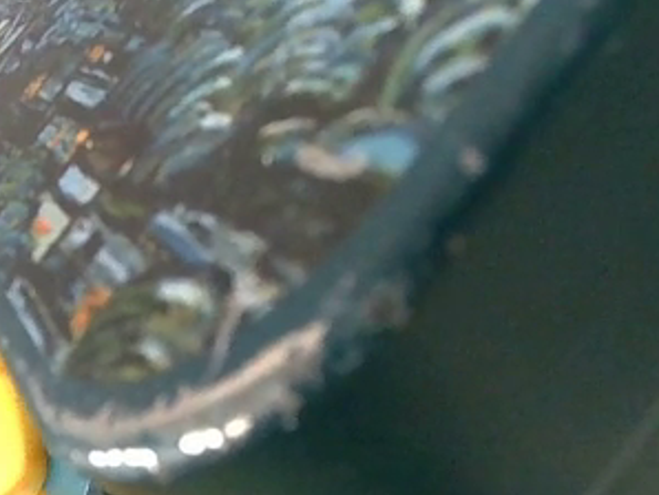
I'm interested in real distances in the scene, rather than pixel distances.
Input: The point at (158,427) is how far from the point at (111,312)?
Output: Around 1.1 cm.
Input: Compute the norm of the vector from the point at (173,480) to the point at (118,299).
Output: Around 1.4 cm.
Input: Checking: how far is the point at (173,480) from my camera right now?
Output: Around 4.6 cm.
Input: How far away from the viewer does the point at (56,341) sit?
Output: Around 5.7 cm.
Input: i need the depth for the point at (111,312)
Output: Around 5.5 cm.
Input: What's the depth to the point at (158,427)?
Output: Around 4.6 cm.
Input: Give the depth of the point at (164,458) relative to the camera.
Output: Around 4.5 cm.
